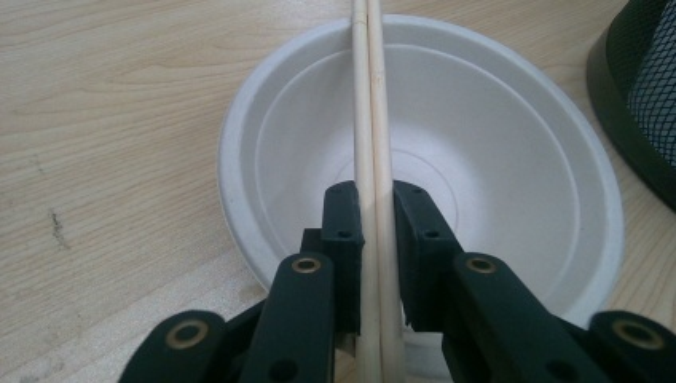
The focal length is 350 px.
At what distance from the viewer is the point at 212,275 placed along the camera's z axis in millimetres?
136

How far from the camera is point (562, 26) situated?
0.239m

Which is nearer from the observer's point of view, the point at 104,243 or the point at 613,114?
the point at 104,243

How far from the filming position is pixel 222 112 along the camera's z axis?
0.170m

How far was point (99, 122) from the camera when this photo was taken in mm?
159

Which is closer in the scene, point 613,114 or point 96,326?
point 96,326

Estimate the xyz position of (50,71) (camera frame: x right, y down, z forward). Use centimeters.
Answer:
(-14.1, -5.9, 16.8)

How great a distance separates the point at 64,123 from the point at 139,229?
66 mm

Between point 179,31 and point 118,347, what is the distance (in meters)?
0.160

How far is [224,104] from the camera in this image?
172 mm

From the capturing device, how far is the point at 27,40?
17.4 centimetres

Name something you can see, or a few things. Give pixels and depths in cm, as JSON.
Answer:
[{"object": "white bowl", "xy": [493, 160], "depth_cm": 16.6}]

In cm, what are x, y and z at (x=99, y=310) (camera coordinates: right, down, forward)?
(-8.8, 4.4, 12.6)

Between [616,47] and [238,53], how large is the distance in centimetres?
21.3

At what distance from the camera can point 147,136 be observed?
0.159m

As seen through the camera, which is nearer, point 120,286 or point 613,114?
point 120,286

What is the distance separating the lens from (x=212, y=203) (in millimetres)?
150

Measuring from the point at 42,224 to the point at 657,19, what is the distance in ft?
0.985
